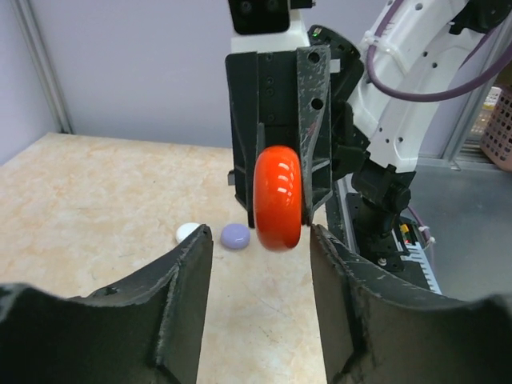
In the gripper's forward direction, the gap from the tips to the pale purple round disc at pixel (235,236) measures 7.7in.
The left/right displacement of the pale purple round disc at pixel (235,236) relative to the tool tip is 1.7in to the left.
